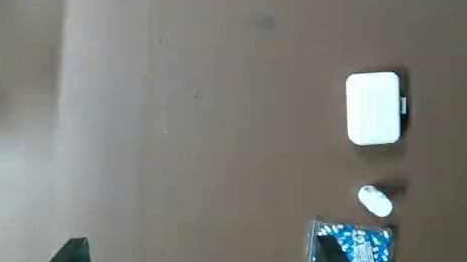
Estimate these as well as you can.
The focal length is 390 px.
1. Find the true width of the small white box. Tell me briefly.
I'd estimate 7.9 cm.
